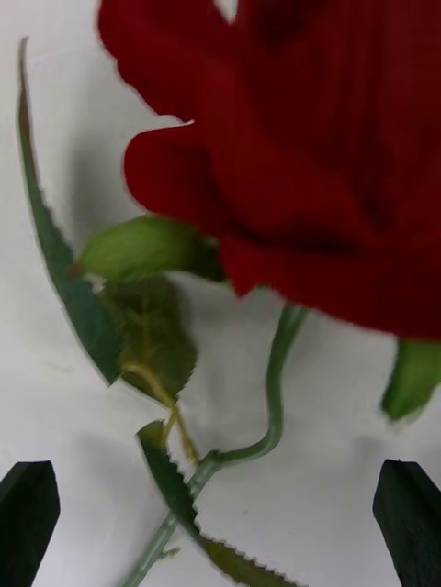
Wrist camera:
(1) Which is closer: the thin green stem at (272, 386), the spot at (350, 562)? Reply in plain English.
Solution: Of the thin green stem at (272, 386) and the spot at (350, 562), the one in front from the camera's view is the thin green stem at (272, 386).
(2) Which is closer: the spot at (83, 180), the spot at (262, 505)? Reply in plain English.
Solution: Of the spot at (83, 180) and the spot at (262, 505), the one in front from the camera's view is the spot at (83, 180).
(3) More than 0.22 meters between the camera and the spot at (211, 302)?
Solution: no
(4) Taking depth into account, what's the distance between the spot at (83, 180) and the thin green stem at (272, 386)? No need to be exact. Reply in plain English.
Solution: The vector from the spot at (83, 180) to the thin green stem at (272, 386) has a length of 0.09 meters.
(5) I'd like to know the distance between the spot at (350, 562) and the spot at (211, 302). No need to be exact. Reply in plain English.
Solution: The 3D distance between the spot at (350, 562) and the spot at (211, 302) comes to 0.13 meters.
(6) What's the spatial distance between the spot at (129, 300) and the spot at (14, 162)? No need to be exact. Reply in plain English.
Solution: The distance from the spot at (129, 300) to the spot at (14, 162) is 0.05 meters.
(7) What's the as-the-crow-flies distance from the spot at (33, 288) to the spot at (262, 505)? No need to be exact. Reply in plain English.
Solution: The real-world distance between the spot at (33, 288) and the spot at (262, 505) is approximately 0.12 meters.
